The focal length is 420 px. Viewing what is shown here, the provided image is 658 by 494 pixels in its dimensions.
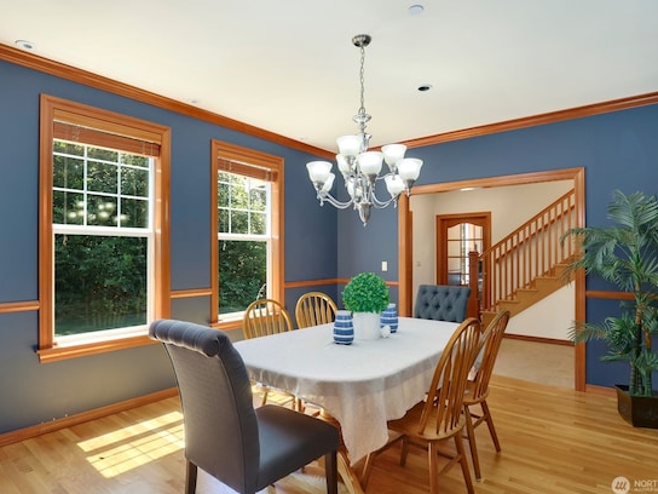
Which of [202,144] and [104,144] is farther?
[202,144]

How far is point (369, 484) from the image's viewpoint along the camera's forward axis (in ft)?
7.64

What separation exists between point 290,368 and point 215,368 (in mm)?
517

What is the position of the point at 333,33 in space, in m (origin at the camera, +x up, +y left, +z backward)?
(1.31, -0.02, -2.57)

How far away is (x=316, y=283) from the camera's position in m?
5.39

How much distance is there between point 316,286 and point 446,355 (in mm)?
3562

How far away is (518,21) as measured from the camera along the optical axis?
97.8 inches

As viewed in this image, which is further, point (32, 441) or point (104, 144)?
point (104, 144)

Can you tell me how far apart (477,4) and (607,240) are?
2.27 meters

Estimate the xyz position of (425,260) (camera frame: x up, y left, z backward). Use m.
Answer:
(-0.25, -1.74, -7.65)

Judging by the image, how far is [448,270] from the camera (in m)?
7.89

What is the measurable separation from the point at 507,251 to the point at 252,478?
6.23m

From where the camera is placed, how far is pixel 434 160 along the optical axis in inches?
194

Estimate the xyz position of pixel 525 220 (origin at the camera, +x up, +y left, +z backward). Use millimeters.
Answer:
(430, -3251, -7036)

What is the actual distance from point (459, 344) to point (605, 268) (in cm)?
210

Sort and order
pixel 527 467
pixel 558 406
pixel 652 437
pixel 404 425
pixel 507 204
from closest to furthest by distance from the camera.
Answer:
pixel 404 425, pixel 527 467, pixel 652 437, pixel 558 406, pixel 507 204

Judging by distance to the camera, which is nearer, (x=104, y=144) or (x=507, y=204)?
(x=104, y=144)

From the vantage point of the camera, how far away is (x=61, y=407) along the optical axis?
117 inches

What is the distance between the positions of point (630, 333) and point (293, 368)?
9.26ft

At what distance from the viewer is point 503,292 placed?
6.84 metres

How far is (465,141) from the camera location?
186 inches

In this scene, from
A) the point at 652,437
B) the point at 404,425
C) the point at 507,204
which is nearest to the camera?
the point at 404,425

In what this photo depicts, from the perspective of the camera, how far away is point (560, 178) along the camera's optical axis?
13.7 feet
